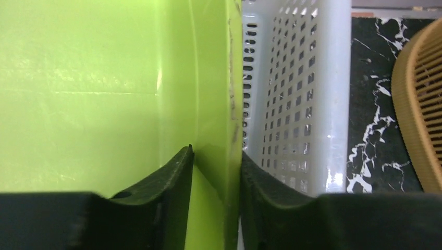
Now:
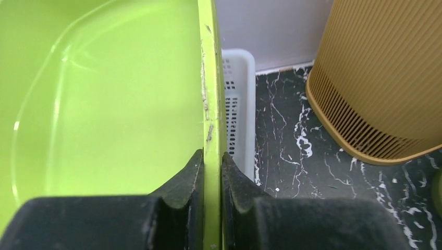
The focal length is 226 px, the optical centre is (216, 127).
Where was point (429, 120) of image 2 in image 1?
out of view
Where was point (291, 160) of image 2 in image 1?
hidden
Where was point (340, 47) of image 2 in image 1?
out of view
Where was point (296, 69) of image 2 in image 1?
[384, 19]
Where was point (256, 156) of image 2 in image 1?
hidden
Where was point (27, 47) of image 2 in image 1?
out of view
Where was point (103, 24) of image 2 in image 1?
out of view
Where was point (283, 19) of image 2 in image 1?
out of view
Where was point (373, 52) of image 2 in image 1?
out of view
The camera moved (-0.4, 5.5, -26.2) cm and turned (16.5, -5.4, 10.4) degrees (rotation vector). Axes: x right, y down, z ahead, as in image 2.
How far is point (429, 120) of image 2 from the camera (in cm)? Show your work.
In image 1: out of view, so can't triangulate
Depth ≈ 25.4 cm
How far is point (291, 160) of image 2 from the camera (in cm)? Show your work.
In image 1: hidden, so can't triangulate
Depth ≈ 42.0 cm
